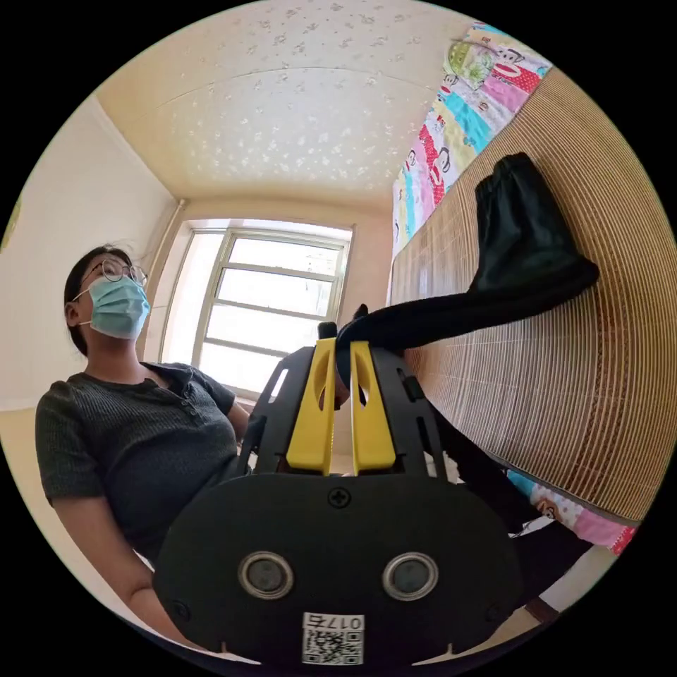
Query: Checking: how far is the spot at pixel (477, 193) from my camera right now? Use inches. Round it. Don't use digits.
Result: fourteen inches
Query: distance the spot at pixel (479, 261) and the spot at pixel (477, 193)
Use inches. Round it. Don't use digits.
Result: eight inches
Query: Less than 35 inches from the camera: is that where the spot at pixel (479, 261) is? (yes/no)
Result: yes
